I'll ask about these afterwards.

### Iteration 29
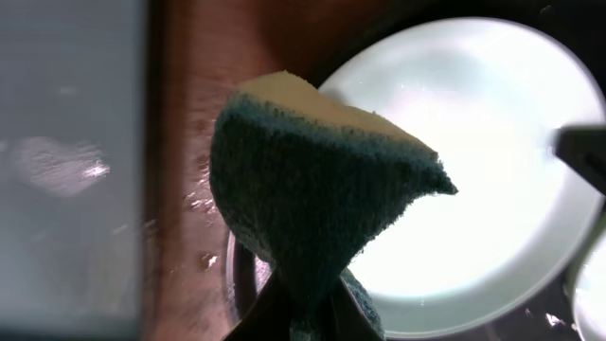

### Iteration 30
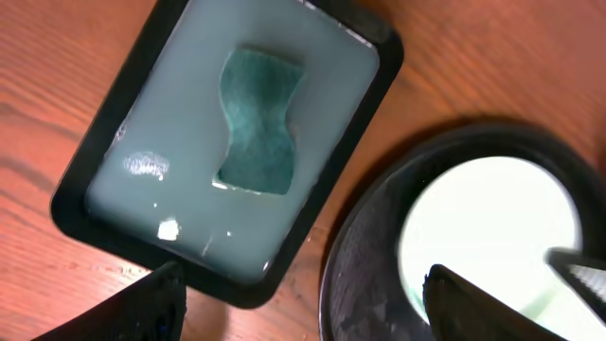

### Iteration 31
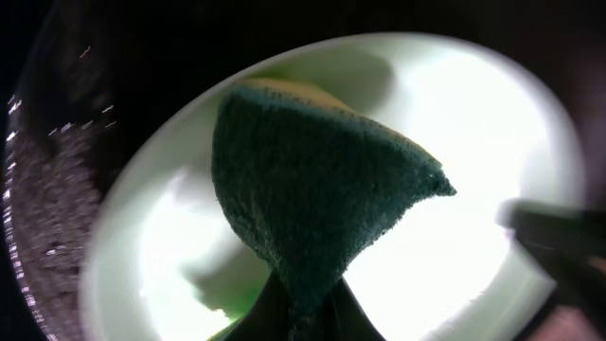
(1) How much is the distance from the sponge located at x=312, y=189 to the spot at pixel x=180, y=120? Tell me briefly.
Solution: I'd say 62 mm.
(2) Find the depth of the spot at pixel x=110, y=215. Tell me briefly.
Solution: 118 mm from the camera.
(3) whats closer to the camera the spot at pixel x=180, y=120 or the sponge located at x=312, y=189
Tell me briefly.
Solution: The sponge located at x=312, y=189 is nearer.
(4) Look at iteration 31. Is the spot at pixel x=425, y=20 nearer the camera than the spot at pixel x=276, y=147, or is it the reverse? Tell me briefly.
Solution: That's the spot at pixel x=276, y=147.
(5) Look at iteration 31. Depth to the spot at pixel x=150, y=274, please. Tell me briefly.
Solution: 135 mm from the camera.
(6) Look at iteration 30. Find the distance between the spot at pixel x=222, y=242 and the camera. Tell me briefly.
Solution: Close to 285 mm.
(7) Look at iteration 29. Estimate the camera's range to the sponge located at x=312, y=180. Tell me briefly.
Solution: That's 73 mm.
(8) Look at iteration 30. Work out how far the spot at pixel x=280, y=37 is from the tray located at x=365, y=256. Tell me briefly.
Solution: I'd say 224 mm.
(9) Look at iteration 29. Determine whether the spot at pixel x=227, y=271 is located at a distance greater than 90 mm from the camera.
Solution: yes
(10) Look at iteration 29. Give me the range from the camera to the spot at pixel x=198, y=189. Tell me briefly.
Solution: I'd estimate 174 mm.
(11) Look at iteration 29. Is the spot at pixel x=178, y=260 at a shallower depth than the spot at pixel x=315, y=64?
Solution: no
